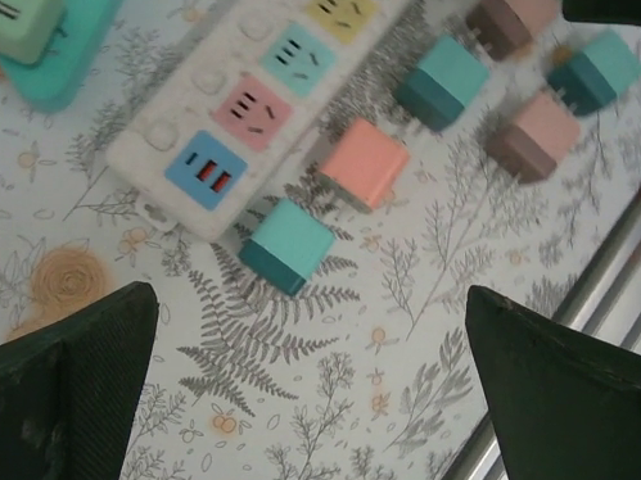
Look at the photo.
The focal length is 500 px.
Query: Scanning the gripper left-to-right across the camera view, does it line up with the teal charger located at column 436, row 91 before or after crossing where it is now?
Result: After.
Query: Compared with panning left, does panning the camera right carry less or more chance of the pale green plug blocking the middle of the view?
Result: Less.
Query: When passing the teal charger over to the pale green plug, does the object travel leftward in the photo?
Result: Yes.
